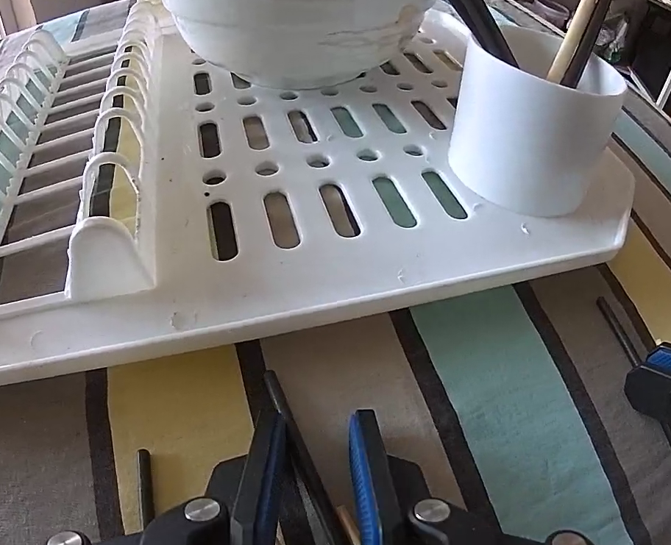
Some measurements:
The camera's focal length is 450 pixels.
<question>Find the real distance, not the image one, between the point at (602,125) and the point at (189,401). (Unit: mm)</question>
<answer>174 millimetres</answer>
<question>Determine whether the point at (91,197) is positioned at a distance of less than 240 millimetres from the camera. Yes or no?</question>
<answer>yes</answer>
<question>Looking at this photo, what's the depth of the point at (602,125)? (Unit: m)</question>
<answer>0.143 metres</answer>
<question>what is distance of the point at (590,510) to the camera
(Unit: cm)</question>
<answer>11.2 centimetres</answer>
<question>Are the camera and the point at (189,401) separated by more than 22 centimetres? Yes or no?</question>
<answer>no</answer>
